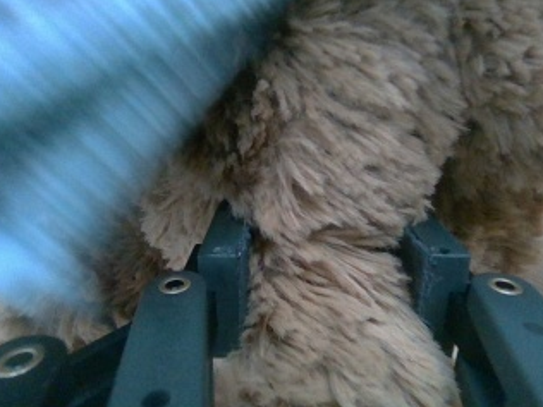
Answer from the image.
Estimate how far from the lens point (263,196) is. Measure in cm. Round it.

8 cm

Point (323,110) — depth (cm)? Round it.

8 cm

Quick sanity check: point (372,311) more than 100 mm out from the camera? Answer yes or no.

No

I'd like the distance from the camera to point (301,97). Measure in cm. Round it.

8 cm

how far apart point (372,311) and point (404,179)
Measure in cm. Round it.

3 cm

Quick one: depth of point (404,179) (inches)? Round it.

3 in

